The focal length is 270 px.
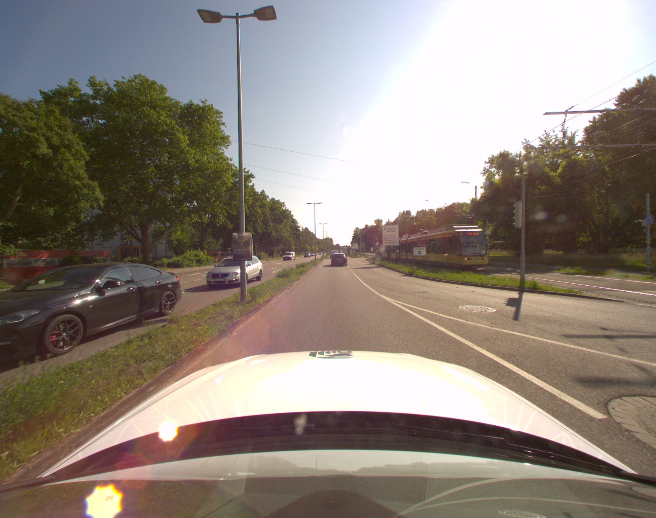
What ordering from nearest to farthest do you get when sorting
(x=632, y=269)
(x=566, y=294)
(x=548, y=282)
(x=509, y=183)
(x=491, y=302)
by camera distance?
(x=491, y=302), (x=566, y=294), (x=548, y=282), (x=632, y=269), (x=509, y=183)

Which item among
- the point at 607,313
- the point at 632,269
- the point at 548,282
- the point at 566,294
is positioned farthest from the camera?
the point at 632,269

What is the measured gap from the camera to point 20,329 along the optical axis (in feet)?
12.4

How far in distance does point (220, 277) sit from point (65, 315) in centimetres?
795

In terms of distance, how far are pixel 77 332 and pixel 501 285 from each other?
12897 millimetres

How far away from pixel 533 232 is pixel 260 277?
32.9 m

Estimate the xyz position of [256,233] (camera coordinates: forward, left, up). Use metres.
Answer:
(56.72, 15.34, 5.44)

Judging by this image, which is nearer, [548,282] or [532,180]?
[548,282]

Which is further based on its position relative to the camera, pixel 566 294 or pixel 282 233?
pixel 282 233

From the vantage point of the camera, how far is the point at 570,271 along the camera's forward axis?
54.3 ft

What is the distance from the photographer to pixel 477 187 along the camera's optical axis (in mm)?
38966

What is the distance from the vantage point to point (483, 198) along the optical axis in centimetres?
3667

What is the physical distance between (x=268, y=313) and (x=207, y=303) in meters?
2.91

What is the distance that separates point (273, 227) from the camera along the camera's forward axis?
67.3m

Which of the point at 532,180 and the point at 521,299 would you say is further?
the point at 532,180

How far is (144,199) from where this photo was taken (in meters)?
31.8

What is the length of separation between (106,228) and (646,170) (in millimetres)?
54896

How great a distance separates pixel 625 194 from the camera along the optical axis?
29070 mm

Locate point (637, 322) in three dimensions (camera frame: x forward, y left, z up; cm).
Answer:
(545, -625, -126)

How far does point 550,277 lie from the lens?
13576 millimetres

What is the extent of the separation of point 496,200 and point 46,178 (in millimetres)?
45179

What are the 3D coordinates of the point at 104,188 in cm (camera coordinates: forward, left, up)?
(2147, 1829, 574)

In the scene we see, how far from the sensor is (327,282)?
13828 mm
